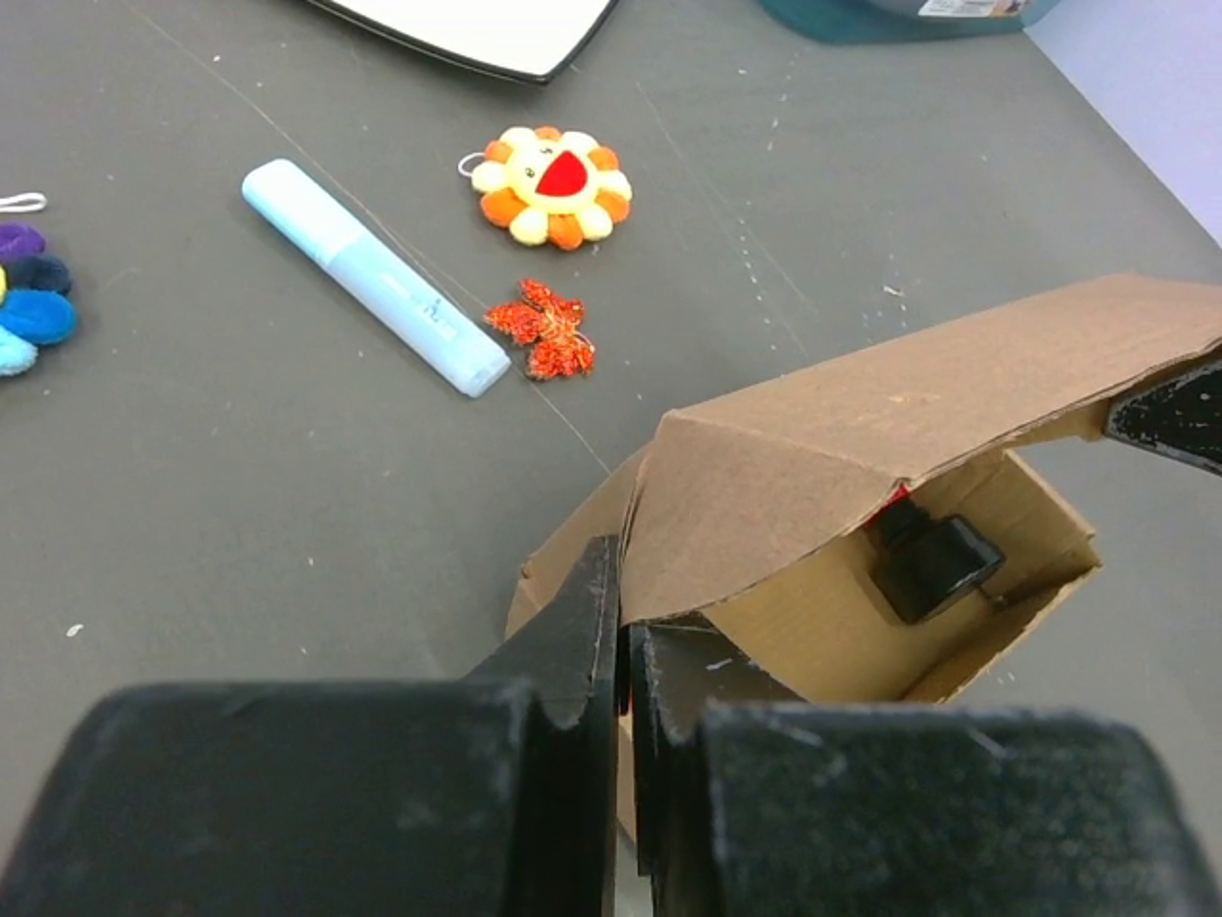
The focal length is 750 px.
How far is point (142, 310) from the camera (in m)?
0.253
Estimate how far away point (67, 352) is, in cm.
23.8
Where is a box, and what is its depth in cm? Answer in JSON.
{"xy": [739, 511], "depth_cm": 10.5}
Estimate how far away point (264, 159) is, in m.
0.298
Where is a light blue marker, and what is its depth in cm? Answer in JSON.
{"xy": [277, 190], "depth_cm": 27.2}
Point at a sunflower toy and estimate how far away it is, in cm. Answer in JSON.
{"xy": [554, 186], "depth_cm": 31.5}
